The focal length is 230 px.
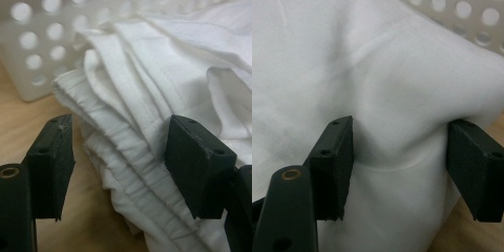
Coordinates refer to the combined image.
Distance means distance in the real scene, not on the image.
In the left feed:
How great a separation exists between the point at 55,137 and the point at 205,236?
0.066m

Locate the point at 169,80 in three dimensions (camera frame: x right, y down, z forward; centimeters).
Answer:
(1.9, -2.1, 10.5)

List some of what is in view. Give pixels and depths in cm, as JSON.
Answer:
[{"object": "basket", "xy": [35, 58], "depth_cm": 12.2}]

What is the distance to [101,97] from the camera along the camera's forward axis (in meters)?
0.101

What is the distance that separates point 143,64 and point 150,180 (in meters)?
0.052

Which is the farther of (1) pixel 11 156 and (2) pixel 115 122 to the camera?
(1) pixel 11 156

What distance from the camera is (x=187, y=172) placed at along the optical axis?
0.280 feet

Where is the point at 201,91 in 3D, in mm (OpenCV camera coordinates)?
(33, -15, 107)

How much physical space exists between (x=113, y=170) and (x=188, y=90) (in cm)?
4.9

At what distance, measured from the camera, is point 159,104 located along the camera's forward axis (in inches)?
3.97

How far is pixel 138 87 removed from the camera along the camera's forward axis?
10.3 centimetres

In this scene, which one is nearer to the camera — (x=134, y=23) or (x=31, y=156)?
(x=31, y=156)

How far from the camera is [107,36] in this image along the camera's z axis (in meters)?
0.112

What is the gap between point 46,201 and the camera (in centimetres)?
7.2

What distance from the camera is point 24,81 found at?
13.1 centimetres

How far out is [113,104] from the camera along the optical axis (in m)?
0.100

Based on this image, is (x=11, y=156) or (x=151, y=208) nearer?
(x=151, y=208)

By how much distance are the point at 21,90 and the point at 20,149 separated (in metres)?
0.037
